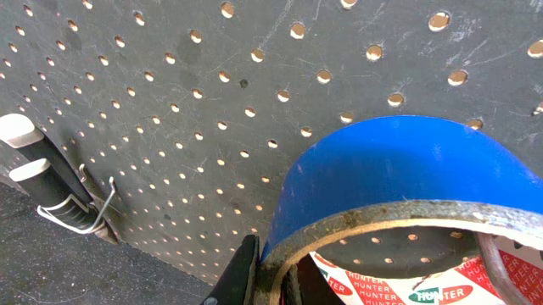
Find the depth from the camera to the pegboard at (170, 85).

0.131 m

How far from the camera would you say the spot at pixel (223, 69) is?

0.116 m

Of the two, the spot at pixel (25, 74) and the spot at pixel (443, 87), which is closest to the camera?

the spot at pixel (443, 87)

